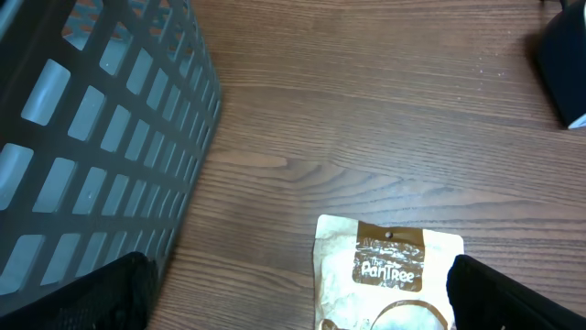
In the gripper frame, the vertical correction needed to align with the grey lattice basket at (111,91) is 3.7 cm up.
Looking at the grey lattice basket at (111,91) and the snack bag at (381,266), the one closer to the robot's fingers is the grey lattice basket.
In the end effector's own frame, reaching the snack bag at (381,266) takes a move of 9.4 cm right, 16.3 cm down and 16.6 cm forward.
